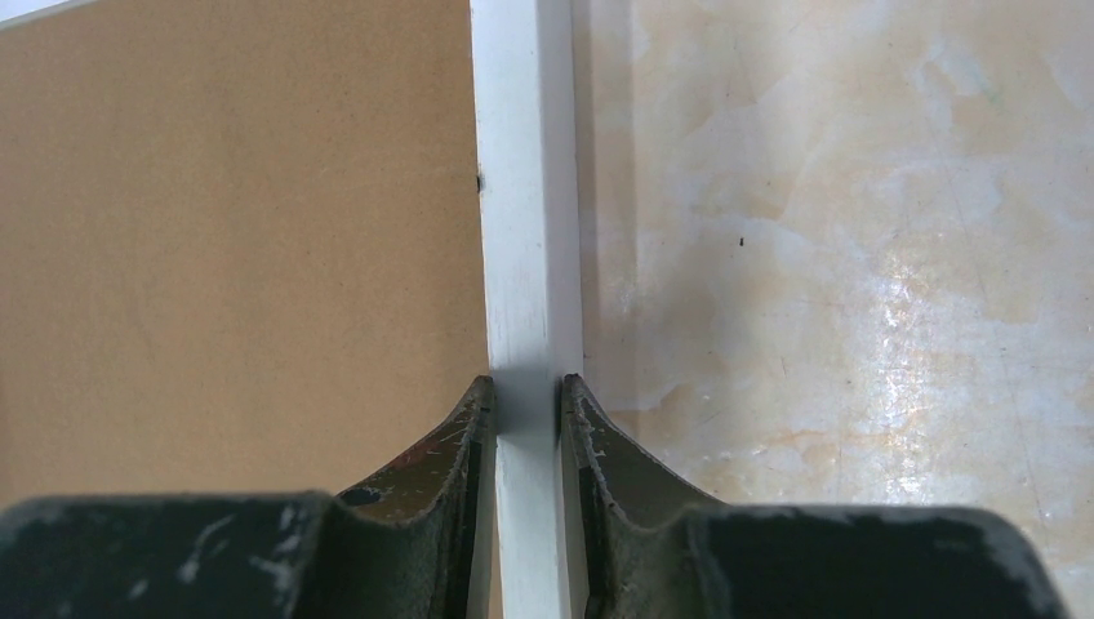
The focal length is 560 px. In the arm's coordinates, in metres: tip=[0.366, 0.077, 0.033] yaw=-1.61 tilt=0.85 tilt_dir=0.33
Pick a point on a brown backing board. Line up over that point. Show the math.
Brown backing board: at (244, 341)
Where the gripper would land: (532, 390)
Error right in the image ≈ -0.113 m
Error up in the image ≈ 0.006 m
Image right, in the arm's axes = (cos(yaw), sin(yaw)) = (cos(-1.61), sin(-1.61)) = (-0.039, -0.999)
Image up, in the arm's axes = (-sin(yaw), cos(yaw)) = (0.999, -0.039)
Move = error right × image right + error up × image up = -0.113 × (-0.039, -0.999) + 0.006 × (0.999, -0.039) = (0.010, 0.113) m
Target = tip + move = (0.366, 0.077) + (0.010, 0.113) = (0.376, 0.190) m
Length of the move = √(0.010² + 0.113²) = 0.113 m
Already lined up (within 0.02 m)? 0.113 ≥ 0.02, so no
